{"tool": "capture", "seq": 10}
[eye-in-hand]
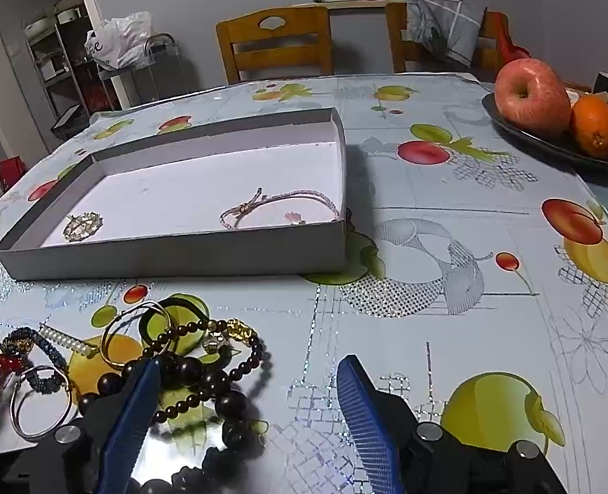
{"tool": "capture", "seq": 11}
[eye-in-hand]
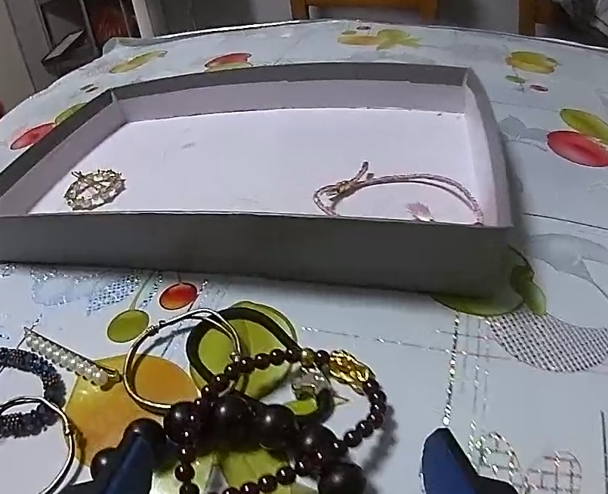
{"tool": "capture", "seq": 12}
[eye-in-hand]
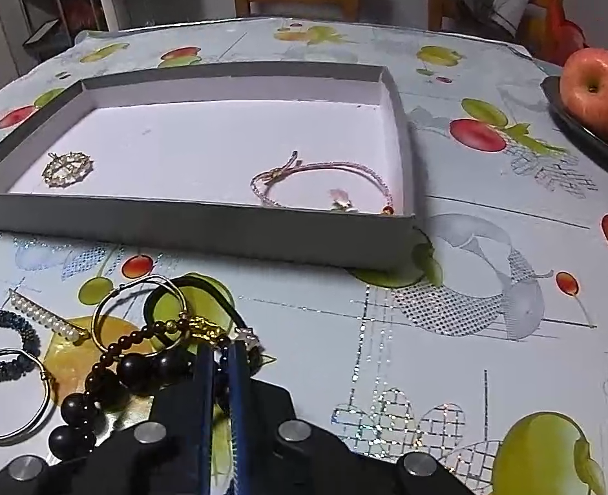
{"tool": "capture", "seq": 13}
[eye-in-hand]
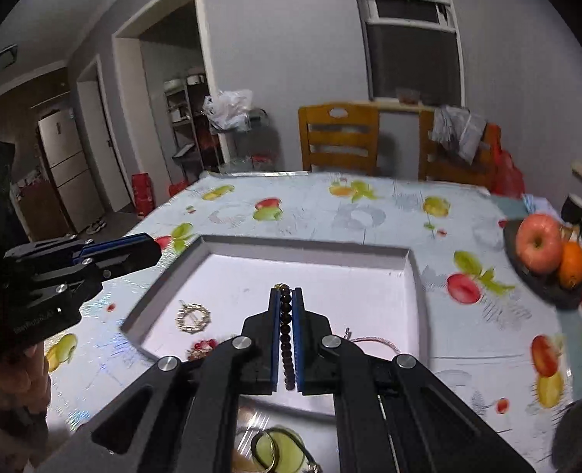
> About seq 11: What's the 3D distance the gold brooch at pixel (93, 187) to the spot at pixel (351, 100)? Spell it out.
nineteen centimetres
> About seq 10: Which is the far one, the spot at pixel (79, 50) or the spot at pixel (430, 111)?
the spot at pixel (79, 50)
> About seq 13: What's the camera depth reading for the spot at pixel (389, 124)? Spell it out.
one hundred five centimetres
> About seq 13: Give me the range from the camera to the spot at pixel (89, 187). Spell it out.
two hundred thirty-five centimetres
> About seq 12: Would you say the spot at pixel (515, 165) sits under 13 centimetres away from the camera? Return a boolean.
false
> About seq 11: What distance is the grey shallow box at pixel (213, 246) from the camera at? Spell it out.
nineteen centimetres
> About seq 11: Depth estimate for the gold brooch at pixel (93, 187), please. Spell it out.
twenty-nine centimetres
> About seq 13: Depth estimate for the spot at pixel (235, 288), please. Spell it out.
twenty-nine centimetres
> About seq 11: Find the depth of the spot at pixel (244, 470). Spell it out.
thirteen centimetres
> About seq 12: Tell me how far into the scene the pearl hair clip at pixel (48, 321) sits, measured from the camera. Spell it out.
sixteen centimetres
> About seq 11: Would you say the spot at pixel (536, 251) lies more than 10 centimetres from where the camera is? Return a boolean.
true
